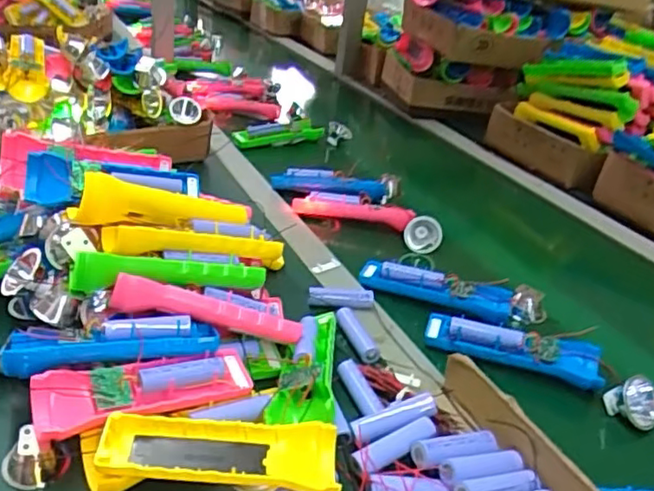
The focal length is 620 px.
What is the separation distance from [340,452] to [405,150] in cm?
89.3

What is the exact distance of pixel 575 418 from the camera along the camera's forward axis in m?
0.584

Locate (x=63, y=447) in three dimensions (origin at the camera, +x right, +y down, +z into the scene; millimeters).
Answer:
(-184, 141, 421)

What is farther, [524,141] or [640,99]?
[524,141]

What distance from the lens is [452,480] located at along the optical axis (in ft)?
1.399

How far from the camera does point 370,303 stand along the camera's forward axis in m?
0.636

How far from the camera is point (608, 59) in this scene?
932mm

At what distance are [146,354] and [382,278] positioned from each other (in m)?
0.287

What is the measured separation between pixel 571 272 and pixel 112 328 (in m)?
0.819

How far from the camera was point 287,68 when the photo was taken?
1.711 metres

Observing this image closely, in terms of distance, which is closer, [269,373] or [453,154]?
[269,373]

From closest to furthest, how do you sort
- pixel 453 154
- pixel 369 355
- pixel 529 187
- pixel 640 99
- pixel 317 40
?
pixel 369 355 < pixel 640 99 < pixel 529 187 < pixel 453 154 < pixel 317 40

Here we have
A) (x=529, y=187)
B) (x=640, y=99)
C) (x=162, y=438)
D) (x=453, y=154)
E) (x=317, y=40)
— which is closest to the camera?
(x=162, y=438)

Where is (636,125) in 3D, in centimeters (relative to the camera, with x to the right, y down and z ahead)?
(45.0, -17.6, 94.9)

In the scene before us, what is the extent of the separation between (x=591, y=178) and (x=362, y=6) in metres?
0.681

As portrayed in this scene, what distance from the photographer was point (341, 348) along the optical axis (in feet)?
1.927

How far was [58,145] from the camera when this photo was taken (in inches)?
22.39

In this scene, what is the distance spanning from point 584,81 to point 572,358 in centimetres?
52.7

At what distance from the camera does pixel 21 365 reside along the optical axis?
439mm

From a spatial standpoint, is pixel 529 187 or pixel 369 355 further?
pixel 529 187

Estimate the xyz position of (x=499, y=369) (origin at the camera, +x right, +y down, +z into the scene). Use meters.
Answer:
(0.159, 0.115, 0.592)

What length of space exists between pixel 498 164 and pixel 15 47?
77.1 centimetres

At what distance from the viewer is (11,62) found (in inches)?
31.38
